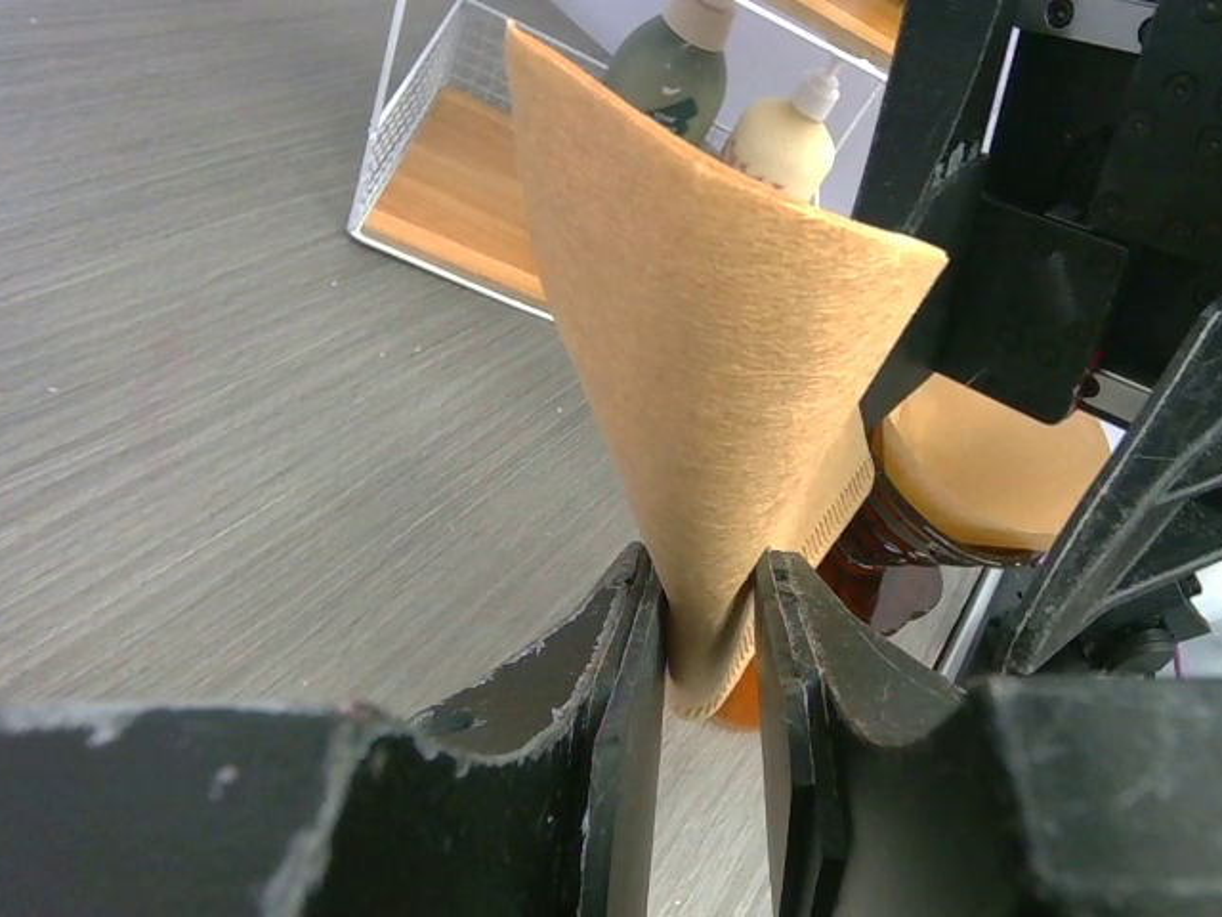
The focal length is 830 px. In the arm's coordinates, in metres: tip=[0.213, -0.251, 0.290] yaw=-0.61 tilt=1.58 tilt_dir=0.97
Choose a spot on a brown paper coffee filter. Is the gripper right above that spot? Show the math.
Brown paper coffee filter: pixel (734, 300)
Going straight down, the gripper lands at: (423, 900)
Gap right in the image ~ -0.026 m (as if seen from straight overhead; perspective puts the point's pixel right of the landing spot)
Gap up in the image ~ -0.008 m (as if seen from straight overhead; perspective puts the point's pixel above the landing spot)
Image right, in the arm's axes = (cos(yaw), sin(yaw)) = (cos(-0.61), sin(-0.61)) = (0.820, -0.573)
Image up, in the arm's axes = (-sin(yaw), cos(yaw)) = (0.573, 0.820)
Move = gap right * image right + gap up * image up = -0.026 * (0.820, -0.573) + (-0.008) * (0.573, 0.820) = (-0.026, 0.008) m
New position = tip + move = (0.213, -0.251) + (-0.026, 0.008) = (0.187, -0.243) m
Length of the move = sqrt((-0.026)**2 + 0.008**2) = 0.027 m
Lined up (within 0.02 m)? 0.027 >= 0.02, so no
